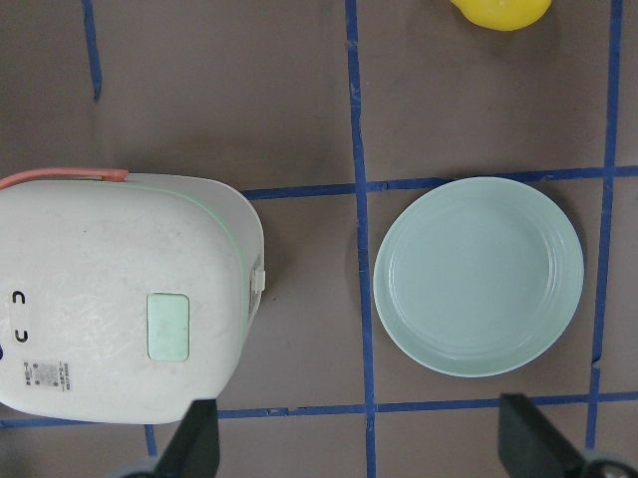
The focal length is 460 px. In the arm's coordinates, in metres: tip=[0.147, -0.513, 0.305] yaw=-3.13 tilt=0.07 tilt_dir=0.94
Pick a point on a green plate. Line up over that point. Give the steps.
Green plate: at (479, 268)
Where the gripper would land: (346, 251)
Gap right in the image ≈ 0.133 m
Gap up in the image ≈ -0.018 m
Image right, in the arm's axes = (cos(yaw), sin(yaw)) = (cos(-3.13), sin(-3.13)) = (-1.000, -0.012)
Image up, in the arm's axes = (-sin(yaw), cos(yaw)) = (0.012, -1.000)
Move = gap right * image right + gap up * image up = 0.133 * (-1.000, -0.012) + (-0.018) * (0.012, -1.000) = (-0.133, 0.016) m
Target = tip + move = (0.147, -0.513) + (-0.133, 0.016) = (0.014, -0.497) m
Distance to move = sqrt((-0.133)^2 + 0.016^2) = 0.134 m
Lined up to begin with (within 0.02 m)? 0.134 >= 0.02, so no
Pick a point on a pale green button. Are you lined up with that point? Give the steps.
Pale green button: at (166, 309)
Where the gripper would land: (346, 251)
Gap right in the image ≈ -0.113 m
Gap up in the image ≈ -0.003 m
Image right, in the arm's axes = (cos(yaw), sin(yaw)) = (cos(-3.13), sin(-3.13)) = (-1.000, -0.012)
Image up, in the arm's axes = (-sin(yaw), cos(yaw)) = (0.012, -1.000)
Move = gap right * image right + gap up * image up = -0.113 * (-1.000, -0.012) + (-0.003) * (0.012, -1.000) = (0.113, 0.004) m
Target = tip + move = (0.147, -0.513) + (0.113, 0.004) = (0.260, -0.509) m
Distance to move = sqrt(0.113^2 + 0.004^2) = 0.113 m
Lined up (within 0.02 m)? 0.113 >= 0.02, so no
